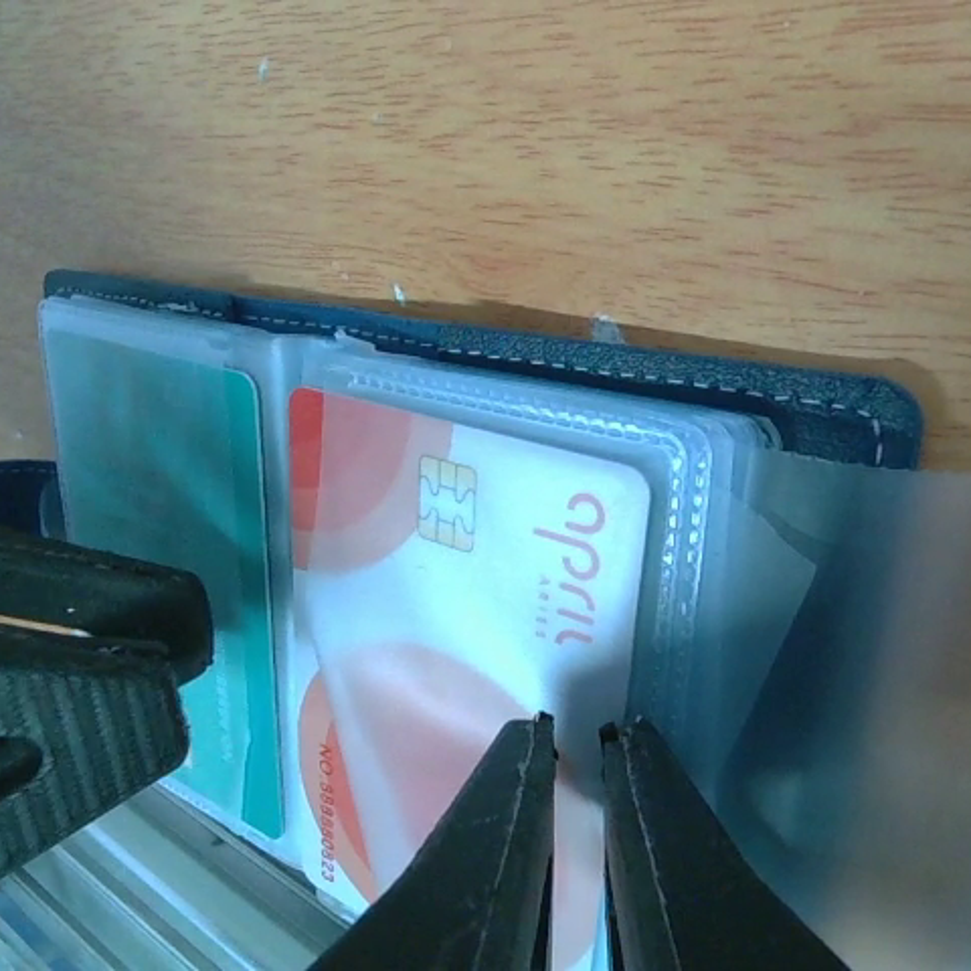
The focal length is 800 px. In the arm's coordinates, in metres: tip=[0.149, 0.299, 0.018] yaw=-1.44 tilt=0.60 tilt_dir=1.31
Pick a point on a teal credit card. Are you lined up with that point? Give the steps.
Teal credit card: pixel (156, 429)
Spot straight below the gripper: (581, 760)
Offset right in the image ≈ -0.078 m
Offset up in the image ≈ 0.033 m
Image right, in the arm's axes = (cos(yaw), sin(yaw)) = (cos(-1.44), sin(-1.44)) = (0.130, -0.991)
Image up, in the arm's axes = (-sin(yaw), cos(yaw)) = (0.991, 0.130)
Move = offset right * image right + offset up * image up = -0.078 * (0.130, -0.991) + 0.033 * (0.991, 0.130) = (0.023, 0.082) m
Goal = tip + move = (0.149, 0.299) + (0.023, 0.082) = (0.172, 0.381) m
Distance to move = sqrt(0.023^2 + 0.082^2) = 0.085 m
Lined up (within 0.02 m)? 0.085 >= 0.02, so no
